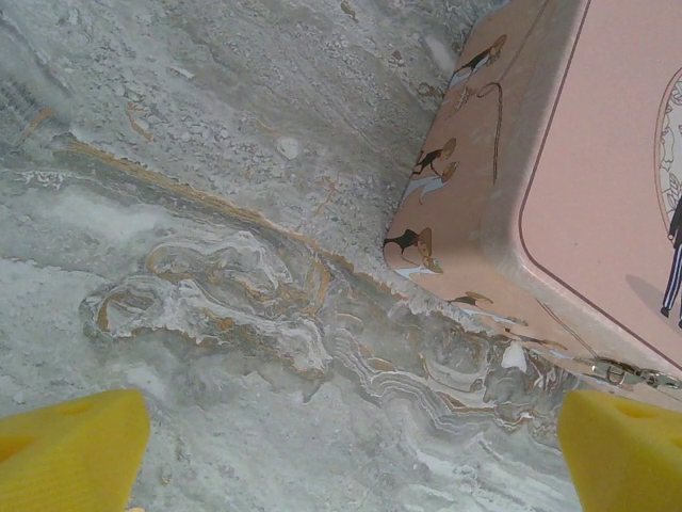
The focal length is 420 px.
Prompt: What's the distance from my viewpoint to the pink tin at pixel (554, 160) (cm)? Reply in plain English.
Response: The distance from the camera to the pink tin at pixel (554, 160) is 14.8 cm.

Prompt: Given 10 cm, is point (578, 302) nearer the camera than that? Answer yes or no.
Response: No

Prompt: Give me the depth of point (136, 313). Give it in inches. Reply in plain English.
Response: From where the picture was taken, point (136, 313) is about 6.4 in away.

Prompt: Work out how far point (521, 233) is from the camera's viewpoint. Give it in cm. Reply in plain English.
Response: The distance from the camera to point (521, 233) is 13.9 cm.

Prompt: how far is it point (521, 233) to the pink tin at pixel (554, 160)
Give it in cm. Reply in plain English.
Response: The estimated distance from the pink tin at pixel (554, 160) to point (521, 233) is 3.2 cm.

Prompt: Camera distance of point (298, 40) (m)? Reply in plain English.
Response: The camera sees point (298, 40) at a depth of 0.200 m.

